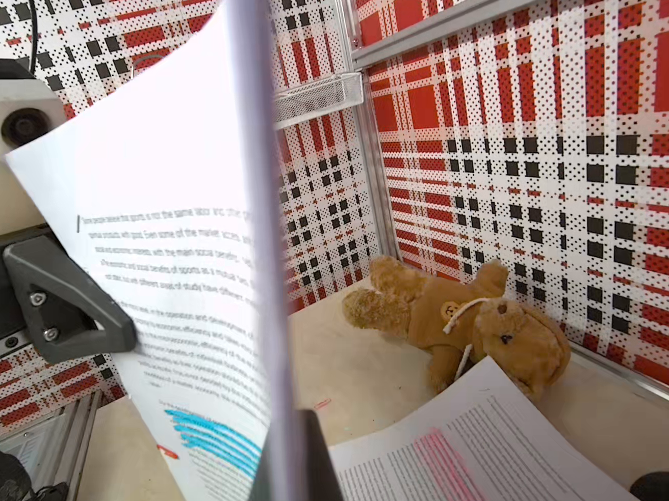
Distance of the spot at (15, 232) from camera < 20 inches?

yes

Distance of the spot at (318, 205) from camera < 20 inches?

no

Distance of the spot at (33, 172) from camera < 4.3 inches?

no

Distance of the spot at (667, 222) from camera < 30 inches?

yes

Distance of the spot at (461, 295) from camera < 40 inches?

yes

